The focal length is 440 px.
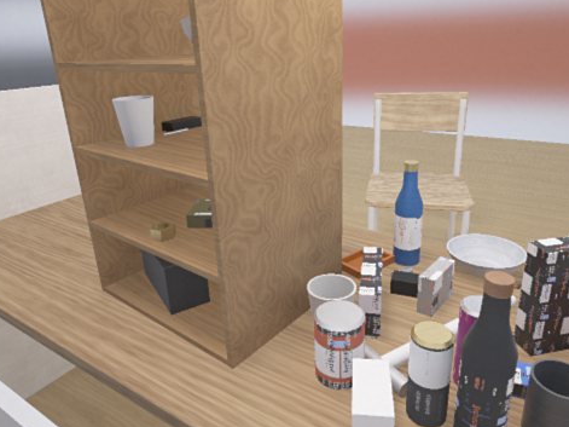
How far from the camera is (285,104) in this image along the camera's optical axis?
2.191ft

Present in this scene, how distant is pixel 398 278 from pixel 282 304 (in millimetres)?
248

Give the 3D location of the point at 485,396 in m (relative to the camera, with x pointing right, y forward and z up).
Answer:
(0.230, 0.507, -0.208)

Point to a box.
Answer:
[372,408]

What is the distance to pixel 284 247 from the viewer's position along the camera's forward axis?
2.434ft

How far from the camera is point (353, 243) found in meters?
1.09

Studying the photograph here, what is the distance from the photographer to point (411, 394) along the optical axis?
57.8 cm

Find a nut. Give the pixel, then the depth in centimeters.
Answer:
(163, 231), 77.1 centimeters

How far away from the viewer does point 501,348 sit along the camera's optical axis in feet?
1.60

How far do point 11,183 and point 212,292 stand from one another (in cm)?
86.5

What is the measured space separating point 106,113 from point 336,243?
0.51 m

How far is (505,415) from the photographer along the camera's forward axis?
1.707 ft

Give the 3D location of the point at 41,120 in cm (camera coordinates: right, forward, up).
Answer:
(-76.3, 139.7, 29.3)

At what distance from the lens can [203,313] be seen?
2.718 feet

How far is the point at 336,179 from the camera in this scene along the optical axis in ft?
2.70

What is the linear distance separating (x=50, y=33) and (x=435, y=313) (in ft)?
2.74
